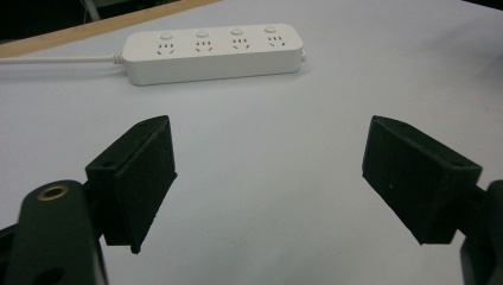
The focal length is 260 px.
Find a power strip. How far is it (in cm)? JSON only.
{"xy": [178, 56], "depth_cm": 27.8}
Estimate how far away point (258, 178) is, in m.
0.213
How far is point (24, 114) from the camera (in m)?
0.260
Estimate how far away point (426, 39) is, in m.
0.383
